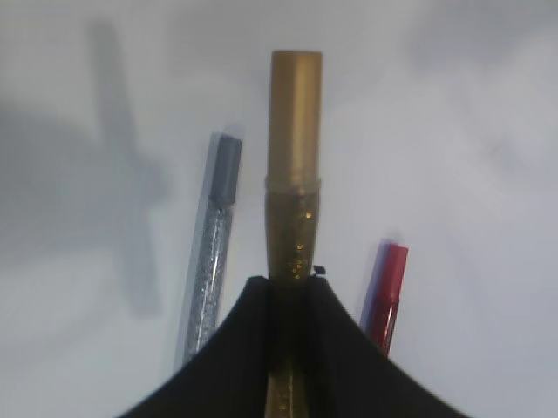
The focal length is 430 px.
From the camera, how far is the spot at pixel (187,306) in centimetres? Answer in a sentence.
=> The spot at pixel (187,306) is at a depth of 22 centimetres.
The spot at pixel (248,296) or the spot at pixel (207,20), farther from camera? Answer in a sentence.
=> Of the spot at pixel (248,296) and the spot at pixel (207,20), the more remote from the camera is the spot at pixel (207,20).
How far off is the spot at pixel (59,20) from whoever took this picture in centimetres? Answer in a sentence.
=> The z-distance from the camera to the spot at pixel (59,20) is 19 centimetres.
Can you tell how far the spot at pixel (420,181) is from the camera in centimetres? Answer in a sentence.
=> Relative to the camera, the spot at pixel (420,181) sits at a depth of 26 centimetres.
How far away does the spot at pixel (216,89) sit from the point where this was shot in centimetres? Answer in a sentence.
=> The picture puts the spot at pixel (216,89) at a depth of 22 centimetres.
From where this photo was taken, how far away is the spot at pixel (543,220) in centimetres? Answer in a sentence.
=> The depth of the spot at pixel (543,220) is 29 centimetres.
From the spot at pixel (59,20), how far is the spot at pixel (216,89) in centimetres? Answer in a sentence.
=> As the crow flies, the spot at pixel (59,20) to the spot at pixel (216,89) is 7 centimetres.
